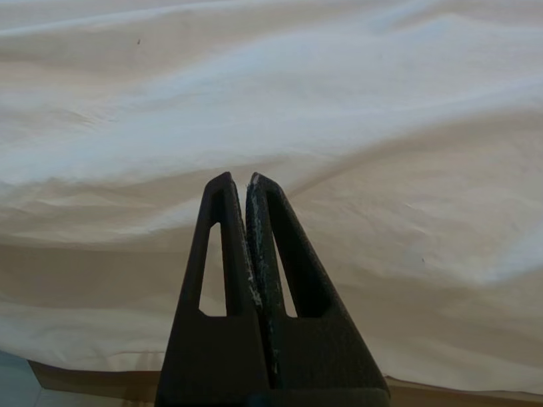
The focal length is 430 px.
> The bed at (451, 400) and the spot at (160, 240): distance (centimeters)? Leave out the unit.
31.7
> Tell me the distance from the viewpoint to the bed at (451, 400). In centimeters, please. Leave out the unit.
41.2
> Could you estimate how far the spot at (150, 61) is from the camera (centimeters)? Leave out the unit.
26.7
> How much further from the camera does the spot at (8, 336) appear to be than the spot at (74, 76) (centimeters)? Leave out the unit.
13.4
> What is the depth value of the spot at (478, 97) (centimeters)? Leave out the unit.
26.3
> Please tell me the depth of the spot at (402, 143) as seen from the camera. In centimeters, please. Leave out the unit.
24.9
